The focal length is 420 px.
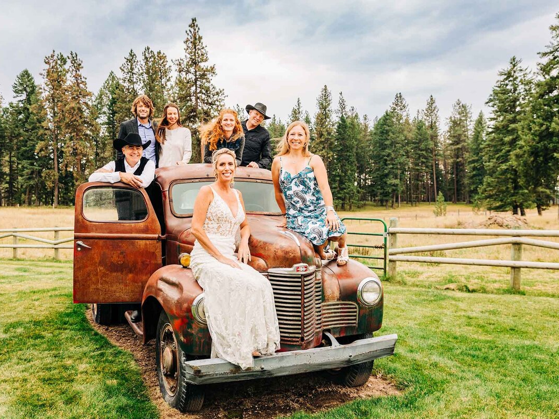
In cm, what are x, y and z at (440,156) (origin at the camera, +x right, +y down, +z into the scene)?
(2779, -917, 7344)

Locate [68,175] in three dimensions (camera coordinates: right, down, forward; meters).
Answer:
(-27.24, -4.36, 53.60)

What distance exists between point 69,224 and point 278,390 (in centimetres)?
2574

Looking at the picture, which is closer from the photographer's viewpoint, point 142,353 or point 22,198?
point 142,353

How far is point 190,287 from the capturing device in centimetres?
358

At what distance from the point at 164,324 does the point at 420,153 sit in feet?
229

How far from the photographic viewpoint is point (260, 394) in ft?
13.8

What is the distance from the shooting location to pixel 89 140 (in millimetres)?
43488

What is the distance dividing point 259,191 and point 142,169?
59.3 inches

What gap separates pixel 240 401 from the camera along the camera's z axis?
401cm

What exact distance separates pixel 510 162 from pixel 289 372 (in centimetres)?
3733

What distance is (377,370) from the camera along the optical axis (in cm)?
487

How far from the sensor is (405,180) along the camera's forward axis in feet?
242

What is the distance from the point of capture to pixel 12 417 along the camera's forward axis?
3494mm

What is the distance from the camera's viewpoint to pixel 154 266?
16.2 feet

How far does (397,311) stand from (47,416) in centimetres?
557

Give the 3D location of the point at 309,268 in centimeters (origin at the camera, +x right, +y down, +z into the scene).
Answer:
(27, 52, 374)

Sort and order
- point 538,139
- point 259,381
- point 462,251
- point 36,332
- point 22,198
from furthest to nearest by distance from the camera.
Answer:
point 22,198
point 538,139
point 462,251
point 36,332
point 259,381

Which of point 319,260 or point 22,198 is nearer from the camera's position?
point 319,260

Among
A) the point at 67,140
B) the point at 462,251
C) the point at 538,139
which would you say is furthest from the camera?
the point at 67,140

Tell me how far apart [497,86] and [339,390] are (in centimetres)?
4417

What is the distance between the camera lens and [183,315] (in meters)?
3.43

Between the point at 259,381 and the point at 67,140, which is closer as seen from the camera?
the point at 259,381
